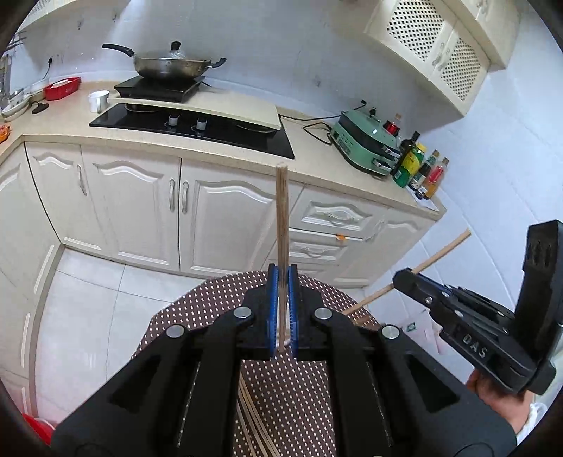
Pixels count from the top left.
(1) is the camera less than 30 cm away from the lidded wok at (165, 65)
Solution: nope
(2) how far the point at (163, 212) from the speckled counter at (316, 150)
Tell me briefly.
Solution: Best guess: 63.7 cm.
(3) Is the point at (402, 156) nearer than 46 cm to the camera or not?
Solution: nope
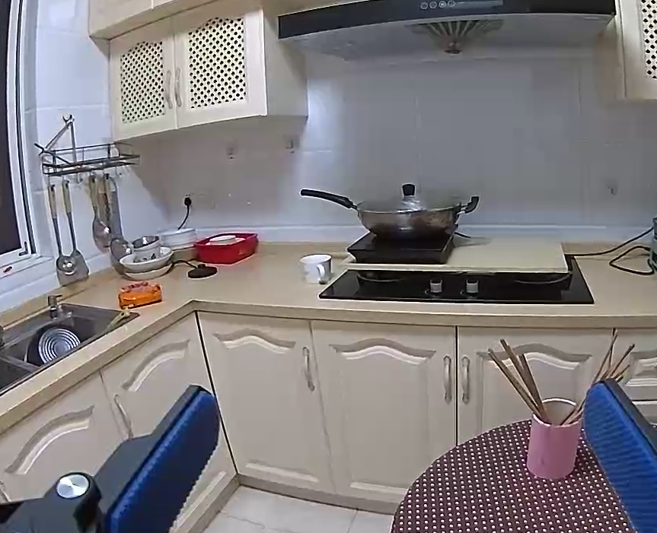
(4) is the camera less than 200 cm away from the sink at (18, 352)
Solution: yep
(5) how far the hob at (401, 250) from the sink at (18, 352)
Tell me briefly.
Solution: Best guess: 115.1 cm.
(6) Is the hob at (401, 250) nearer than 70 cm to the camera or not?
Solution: nope
